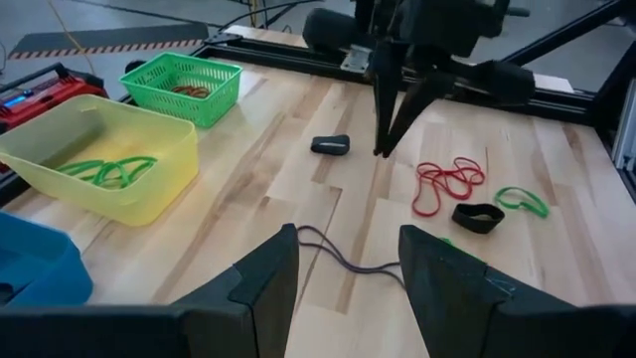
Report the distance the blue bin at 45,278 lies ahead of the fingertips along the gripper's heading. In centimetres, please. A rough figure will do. ~10 cm.
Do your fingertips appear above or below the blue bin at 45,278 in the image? Above.
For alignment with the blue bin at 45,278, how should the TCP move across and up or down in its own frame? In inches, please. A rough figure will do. 9 in to the left, then 4 in down.
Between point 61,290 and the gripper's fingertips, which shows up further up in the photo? The gripper's fingertips.
